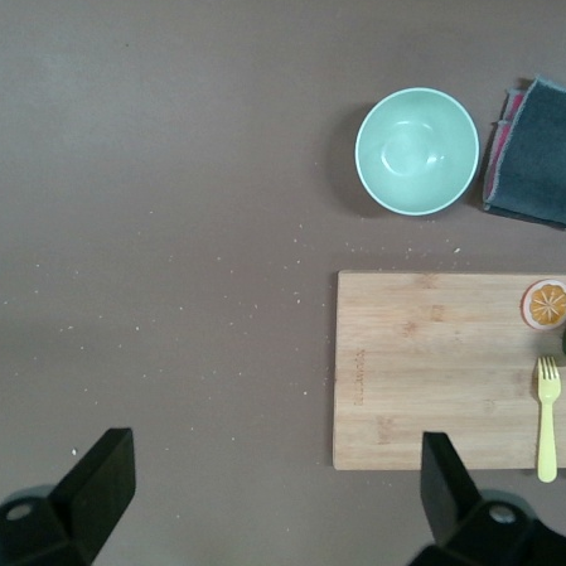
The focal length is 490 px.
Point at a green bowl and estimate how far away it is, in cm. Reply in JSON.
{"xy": [416, 140], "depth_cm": 50.0}
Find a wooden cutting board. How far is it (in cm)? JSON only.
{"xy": [439, 351], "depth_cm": 54.4}
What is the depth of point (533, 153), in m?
0.504
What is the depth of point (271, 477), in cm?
58.6
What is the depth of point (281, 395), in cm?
56.6
